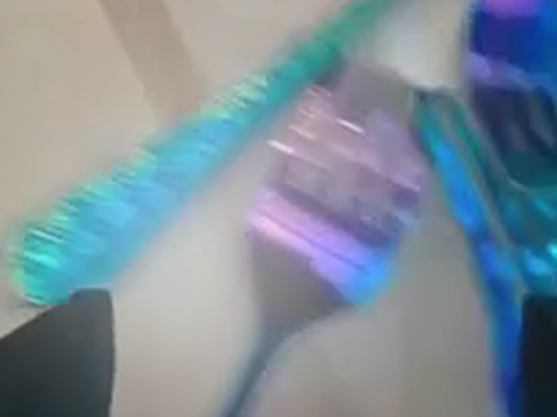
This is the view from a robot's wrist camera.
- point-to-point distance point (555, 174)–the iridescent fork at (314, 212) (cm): 4.5
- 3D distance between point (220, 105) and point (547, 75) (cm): 6.0
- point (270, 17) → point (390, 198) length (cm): 4.1
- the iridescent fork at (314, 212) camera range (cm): 14.9
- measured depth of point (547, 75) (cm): 16.6
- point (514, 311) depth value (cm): 14.7
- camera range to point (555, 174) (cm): 16.1
